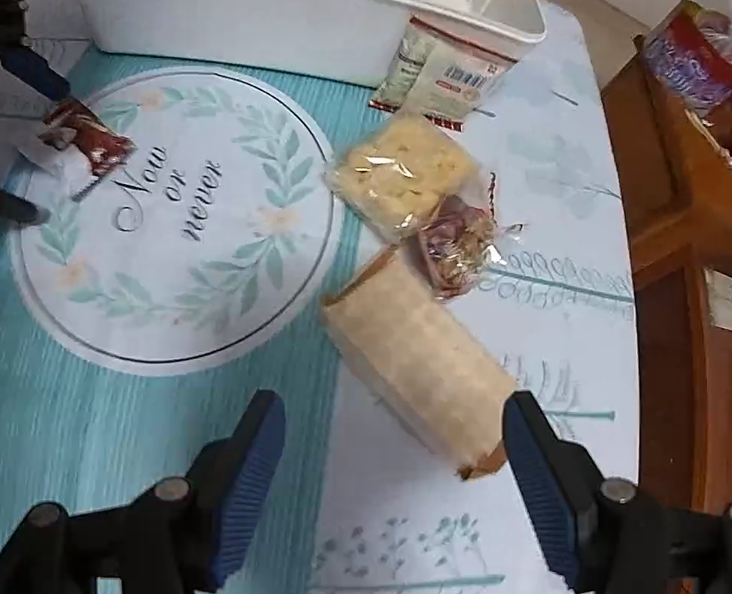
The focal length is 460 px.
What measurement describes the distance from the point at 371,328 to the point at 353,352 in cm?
1.5

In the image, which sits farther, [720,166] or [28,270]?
[720,166]

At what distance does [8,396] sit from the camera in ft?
0.604

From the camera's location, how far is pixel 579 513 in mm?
69

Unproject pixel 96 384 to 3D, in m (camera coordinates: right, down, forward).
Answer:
(-0.136, 0.045, 0.201)

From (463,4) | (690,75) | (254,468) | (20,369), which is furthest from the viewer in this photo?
(690,75)

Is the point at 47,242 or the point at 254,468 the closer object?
the point at 254,468

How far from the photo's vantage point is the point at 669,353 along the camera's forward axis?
2.610ft

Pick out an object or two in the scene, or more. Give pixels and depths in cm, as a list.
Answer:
- red-and-white pouch (440, 71): 25.2 cm
- teal printed cloth (150, 409): 20.5 cm
- white bin (308, 18): 23.6 cm
- long tan pack (417, 364): 22.8 cm

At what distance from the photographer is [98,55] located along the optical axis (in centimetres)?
25.9

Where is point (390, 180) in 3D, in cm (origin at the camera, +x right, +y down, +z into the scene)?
(1.3, -6.3, 24.6)

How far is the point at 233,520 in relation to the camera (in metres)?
0.078

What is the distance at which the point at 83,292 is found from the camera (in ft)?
0.699

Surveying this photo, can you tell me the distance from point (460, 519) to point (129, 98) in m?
0.325

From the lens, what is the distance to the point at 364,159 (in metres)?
0.249

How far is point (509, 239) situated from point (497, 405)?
0.112m

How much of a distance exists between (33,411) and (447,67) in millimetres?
302

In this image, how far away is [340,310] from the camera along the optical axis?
8.98 inches
